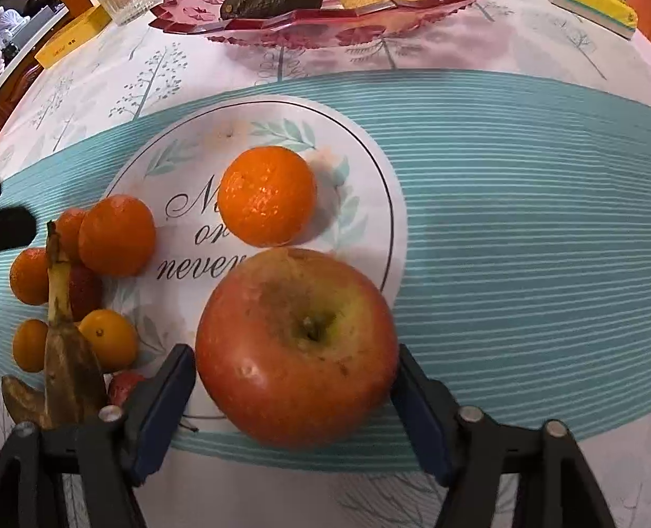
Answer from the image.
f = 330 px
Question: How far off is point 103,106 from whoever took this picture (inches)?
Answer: Point 103,106 sits about 9.5in away.

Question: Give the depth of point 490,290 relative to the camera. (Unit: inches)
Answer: 5.2in, roughly.

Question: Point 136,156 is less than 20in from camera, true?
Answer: Yes

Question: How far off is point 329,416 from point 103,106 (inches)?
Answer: 13.5in

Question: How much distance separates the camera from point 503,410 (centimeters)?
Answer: That's 11.2cm.

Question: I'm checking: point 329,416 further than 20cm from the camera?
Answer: No

